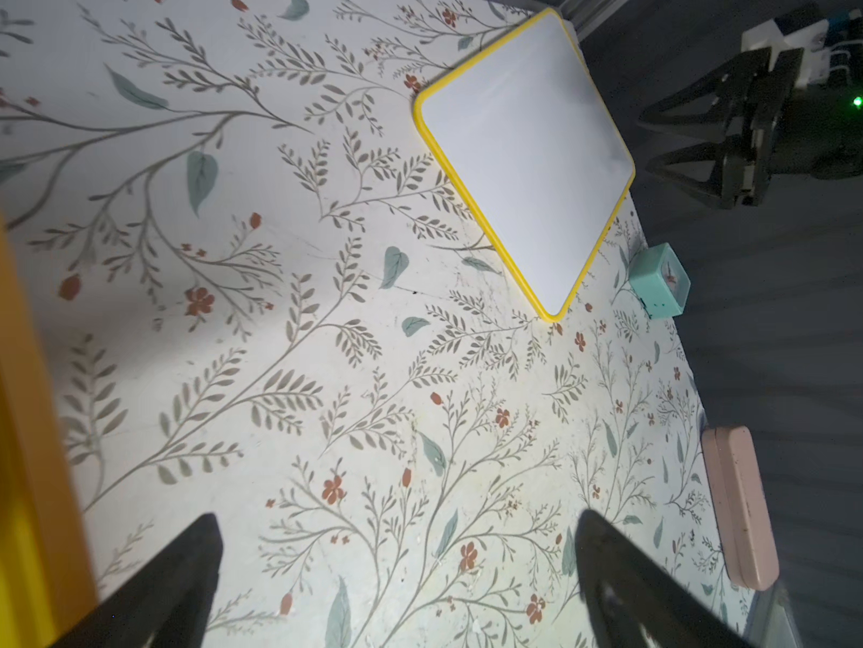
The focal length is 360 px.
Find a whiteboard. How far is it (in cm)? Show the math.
Location: (512, 120)
Edge pixels: (477, 54), (599, 245)
Apparent span = sqrt((599 - 477)^2 + (245 - 54)^2) = 227 px
True span: about 21.6 cm
Distance from the camera = focal length * true span / apparent span = 360 * 21.6 / 227 = 34.3 cm
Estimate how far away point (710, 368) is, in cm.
48.7
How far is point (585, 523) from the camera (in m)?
0.09
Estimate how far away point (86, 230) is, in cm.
15.5
